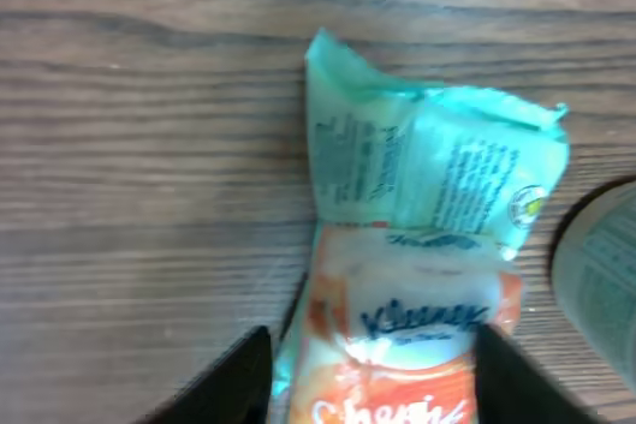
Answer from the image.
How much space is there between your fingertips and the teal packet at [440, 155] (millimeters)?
51 mm.
